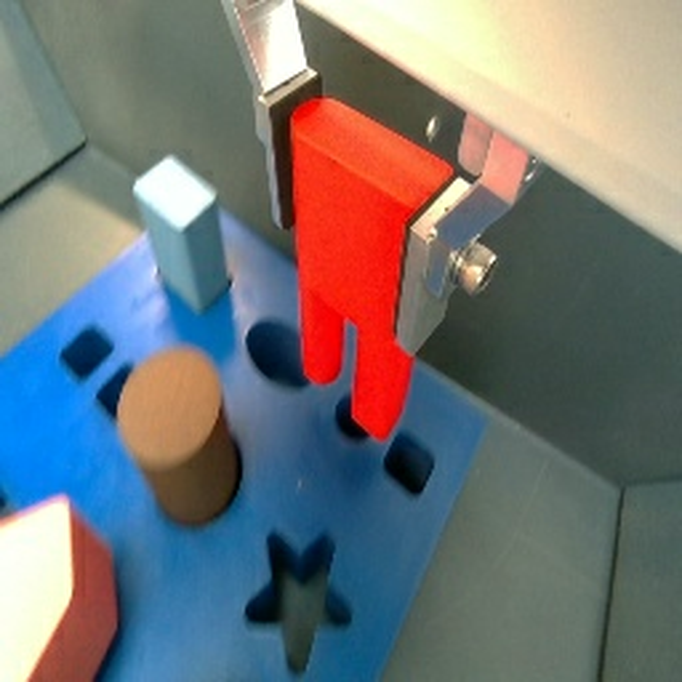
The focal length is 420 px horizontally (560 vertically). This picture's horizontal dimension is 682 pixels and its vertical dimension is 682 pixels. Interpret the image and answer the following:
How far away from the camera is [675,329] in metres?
0.218

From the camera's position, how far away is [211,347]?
23.7 cm

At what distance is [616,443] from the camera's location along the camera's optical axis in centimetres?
25.5

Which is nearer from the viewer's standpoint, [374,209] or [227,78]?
[374,209]

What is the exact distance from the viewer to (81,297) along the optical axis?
0.248m

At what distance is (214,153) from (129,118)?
0.092 m

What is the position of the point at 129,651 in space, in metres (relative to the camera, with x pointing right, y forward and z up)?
(-0.083, 0.167, -0.095)

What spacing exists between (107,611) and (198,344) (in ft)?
0.365

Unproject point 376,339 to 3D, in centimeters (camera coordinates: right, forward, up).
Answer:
(1.6, 14.9, 0.0)

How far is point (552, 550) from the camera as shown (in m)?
0.246

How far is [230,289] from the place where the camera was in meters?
0.258

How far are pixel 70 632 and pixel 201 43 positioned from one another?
0.272 metres

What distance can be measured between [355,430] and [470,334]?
0.092 meters

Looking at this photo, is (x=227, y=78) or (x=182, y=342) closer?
(x=182, y=342)

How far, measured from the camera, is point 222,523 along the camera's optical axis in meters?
0.193

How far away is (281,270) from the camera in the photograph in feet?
0.878

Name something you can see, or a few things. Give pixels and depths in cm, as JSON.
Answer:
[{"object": "pale blue-grey cuboid", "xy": [182, 227], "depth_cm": 21.0}]

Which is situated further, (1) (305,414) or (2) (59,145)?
(2) (59,145)
